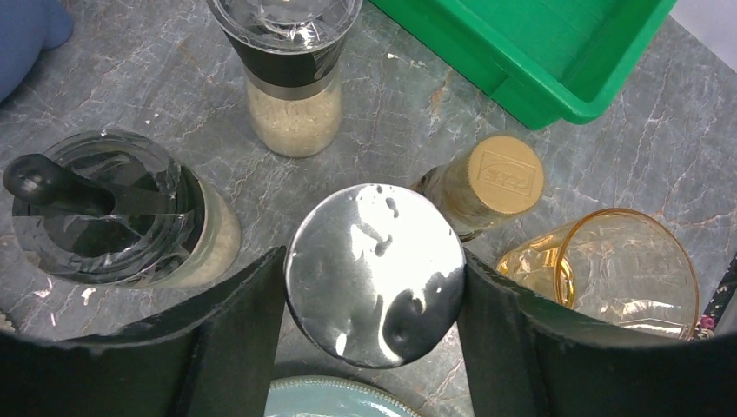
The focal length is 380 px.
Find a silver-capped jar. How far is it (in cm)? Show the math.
Location: (375, 287)
Endpoints: (302, 221), (449, 329)
Size in pixels = sqrt((449 - 302)**2 + (329 - 221)**2) = 182 px
Actual size ~ 5.6 cm
Depth = focal length * actual size / size in pixels = 380 * 5.6 / 182 = 11.7 cm
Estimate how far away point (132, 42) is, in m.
0.266
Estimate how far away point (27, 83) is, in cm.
24.9
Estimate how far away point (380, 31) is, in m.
0.300
